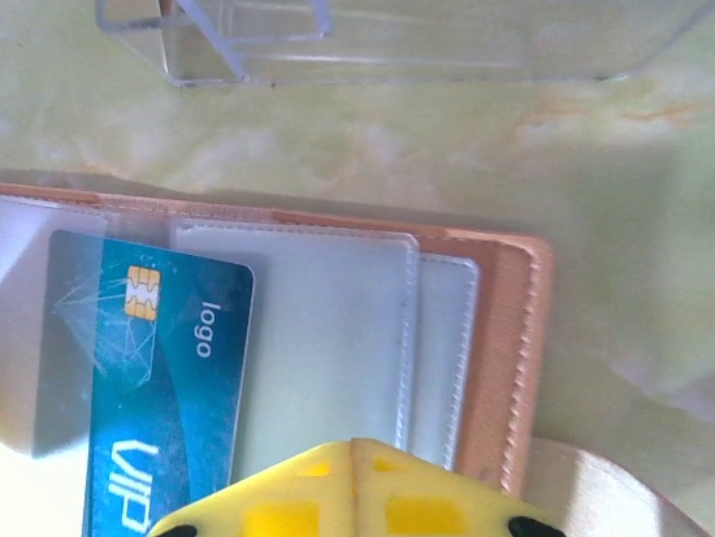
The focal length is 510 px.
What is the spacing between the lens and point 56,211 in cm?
11.8

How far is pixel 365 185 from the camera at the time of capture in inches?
4.38

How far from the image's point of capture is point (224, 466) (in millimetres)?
112

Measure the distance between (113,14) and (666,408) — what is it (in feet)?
0.50

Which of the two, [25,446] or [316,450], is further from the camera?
[25,446]

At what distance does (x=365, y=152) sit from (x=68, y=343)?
3.30 inches

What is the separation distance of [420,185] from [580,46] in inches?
1.63

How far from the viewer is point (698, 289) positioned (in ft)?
0.33

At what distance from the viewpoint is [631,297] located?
0.10 m

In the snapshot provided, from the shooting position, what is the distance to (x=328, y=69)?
112mm

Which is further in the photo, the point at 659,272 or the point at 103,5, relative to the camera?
the point at 103,5

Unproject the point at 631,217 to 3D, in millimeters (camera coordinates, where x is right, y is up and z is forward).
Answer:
(54, 10, 101)

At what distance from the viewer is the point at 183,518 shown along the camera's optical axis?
0.07m

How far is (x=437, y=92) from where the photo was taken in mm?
107

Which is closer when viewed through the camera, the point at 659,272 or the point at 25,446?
the point at 659,272

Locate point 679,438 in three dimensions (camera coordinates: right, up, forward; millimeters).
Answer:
(63, -34, 101)

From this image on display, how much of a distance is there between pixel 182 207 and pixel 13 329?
0.05 metres

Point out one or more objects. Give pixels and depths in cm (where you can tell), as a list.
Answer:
- blue card (156, 385): 11.4 cm
- card holder (501, 345): 10.6 cm
- clear tray (442, 33)
